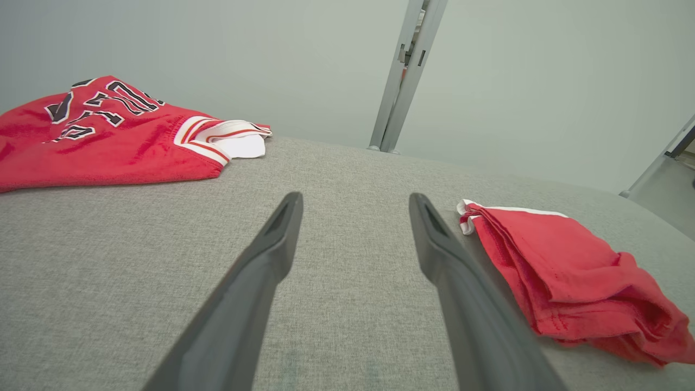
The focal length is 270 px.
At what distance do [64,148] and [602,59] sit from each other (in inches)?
41.45

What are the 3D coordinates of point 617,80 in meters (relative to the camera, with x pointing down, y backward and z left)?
(-0.290, -0.683, -0.734)

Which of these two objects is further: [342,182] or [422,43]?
[422,43]

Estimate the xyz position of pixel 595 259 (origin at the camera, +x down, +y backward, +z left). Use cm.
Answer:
(6.5, -22.4, -21.9)

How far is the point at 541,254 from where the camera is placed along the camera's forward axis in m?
0.201

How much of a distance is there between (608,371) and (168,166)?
0.416 metres

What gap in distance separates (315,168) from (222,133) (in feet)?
0.400

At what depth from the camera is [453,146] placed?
2.506 ft

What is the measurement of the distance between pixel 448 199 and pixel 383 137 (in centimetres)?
42.7

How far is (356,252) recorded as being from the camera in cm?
23.1

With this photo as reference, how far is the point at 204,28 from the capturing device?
539 millimetres

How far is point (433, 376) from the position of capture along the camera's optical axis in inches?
6.53

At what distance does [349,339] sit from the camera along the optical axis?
0.173m

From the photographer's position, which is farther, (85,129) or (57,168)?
(85,129)

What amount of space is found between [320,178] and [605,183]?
1106 mm

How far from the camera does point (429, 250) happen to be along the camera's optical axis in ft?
0.263

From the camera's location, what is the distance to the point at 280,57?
0.586 m

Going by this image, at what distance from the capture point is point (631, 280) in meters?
0.178

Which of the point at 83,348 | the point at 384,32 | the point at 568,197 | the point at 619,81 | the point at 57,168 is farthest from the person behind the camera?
the point at 619,81

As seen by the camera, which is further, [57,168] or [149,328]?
[57,168]

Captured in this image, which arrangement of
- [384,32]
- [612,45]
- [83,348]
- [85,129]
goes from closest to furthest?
[83,348] → [85,129] → [384,32] → [612,45]

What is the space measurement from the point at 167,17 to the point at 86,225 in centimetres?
52.2

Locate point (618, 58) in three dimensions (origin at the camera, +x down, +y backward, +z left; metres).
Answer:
(-0.334, -0.649, -0.705)
